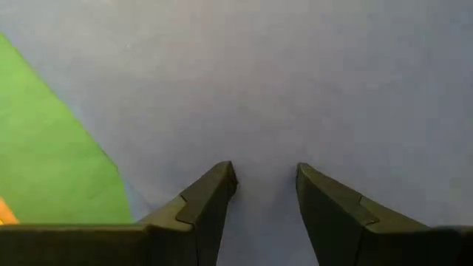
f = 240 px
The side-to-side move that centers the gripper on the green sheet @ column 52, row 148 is 91 mm left.
